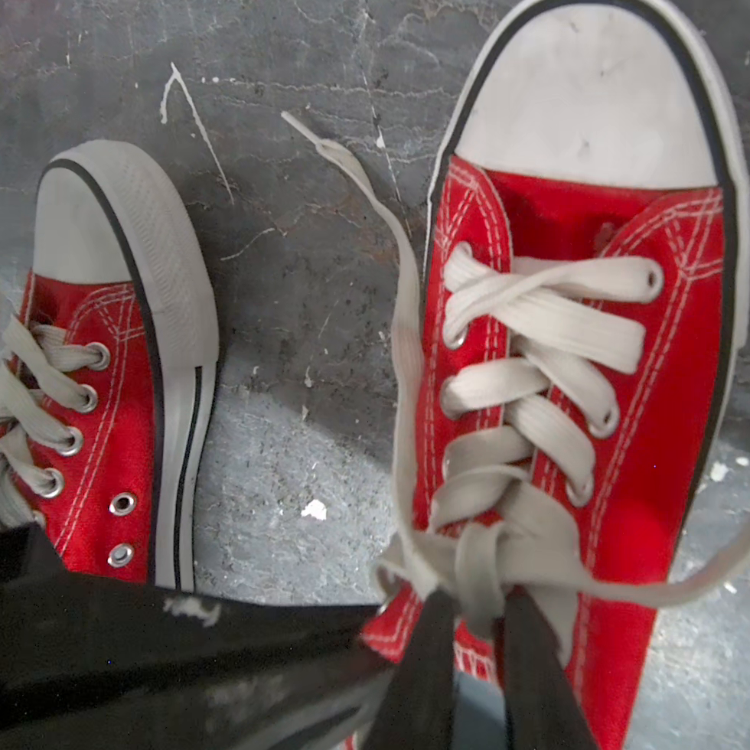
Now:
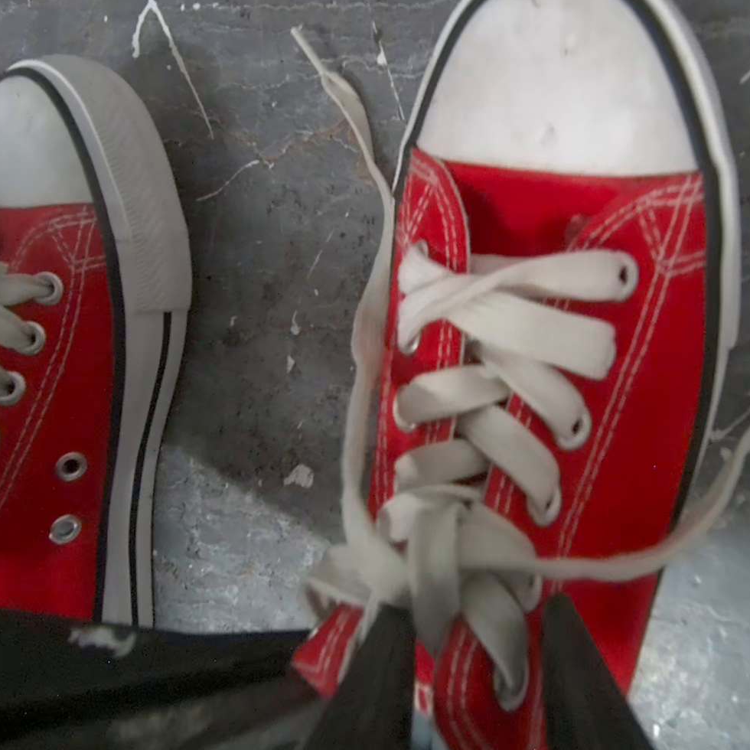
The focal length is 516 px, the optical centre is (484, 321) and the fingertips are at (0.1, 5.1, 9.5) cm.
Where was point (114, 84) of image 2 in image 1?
[145, 168]
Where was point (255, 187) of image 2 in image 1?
[272, 252]
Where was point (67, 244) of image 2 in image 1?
[112, 318]
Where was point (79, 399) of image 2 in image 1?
[127, 449]
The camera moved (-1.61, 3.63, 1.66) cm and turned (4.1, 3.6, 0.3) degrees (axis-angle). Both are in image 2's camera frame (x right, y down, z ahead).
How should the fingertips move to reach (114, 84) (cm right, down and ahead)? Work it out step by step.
Same point in image 1: (145, 168)
Lens distortion: small
Without the rotation = (145, 168) rotated by (-4.1, -3.6, -0.3) degrees = (103, 203)
Shift in y = 203 - 84 = 119 px
Pixels from centre = 203 - 321 = -118 px
Depth = (focal length · move down - pixels from centre · move ahead) / shift = (516 · 3.63 - (-118) · 1.66) / 119 = (1873.08 - (-195.88)) / 119 = 2068.96 / 119 = 17.4 cm
Right of the camera ≈ -12.5 cm
Down from the camera ≈ -7.5 cm
From the fingertips = (right, down, depth) - fingertips = (-12.5, -7.5, 17.4) - (0.1, 5.1, 9.5) = (-12.6, -12.6, 7.9) cm
Would closing now pinch that exact spot? no
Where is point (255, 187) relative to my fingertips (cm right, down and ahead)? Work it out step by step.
Same point in image 1: (272, 252)
Lens distortion: small
Without the rotation = (272, 252) rotated by (-4.1, -3.6, -0.3) degrees = (234, 289)
Shift in y = 289 - 187 = 102 px
Pixels from centre = 289 - 321 = -32 px
Depth = (focal length · move down - pixels from centre · move ahead) / shift = (516 · 3.63 - (-32) · 1.66) / 102 = (1873.08 - (-53.12)) / 102 = 1926.2 / 102 = 18.9 cm
Right of the camera ≈ -8.3 cm
Down from the camera ≈ -4.6 cm
From the fingertips = (right, down, depth) - fingertips = (-8.3, -4.6, 18.9) - (0.1, 5.1, 9.5) = (-8.4, -9.7, 9.4) cm
Would closing now pinch that exact spot? no
